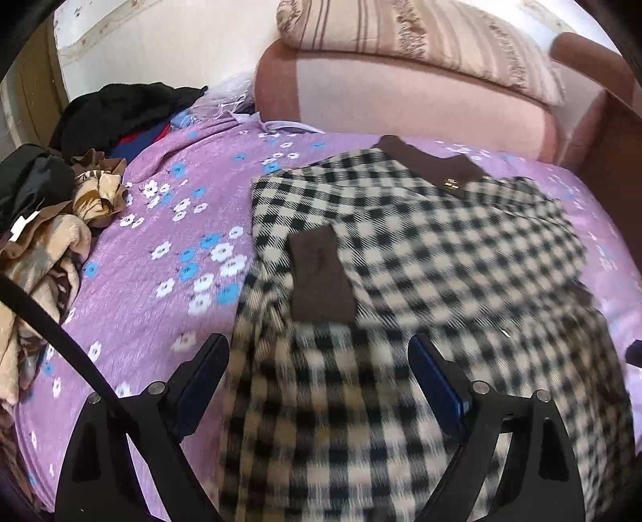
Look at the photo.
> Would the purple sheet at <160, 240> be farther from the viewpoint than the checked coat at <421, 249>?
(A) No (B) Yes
B
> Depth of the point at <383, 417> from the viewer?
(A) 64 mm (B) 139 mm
B
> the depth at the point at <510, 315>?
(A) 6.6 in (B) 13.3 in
A
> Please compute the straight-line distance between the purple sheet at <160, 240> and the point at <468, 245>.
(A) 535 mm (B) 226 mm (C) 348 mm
C
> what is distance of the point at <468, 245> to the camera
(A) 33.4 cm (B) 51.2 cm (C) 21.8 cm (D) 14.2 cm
C
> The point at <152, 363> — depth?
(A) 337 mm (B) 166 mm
B
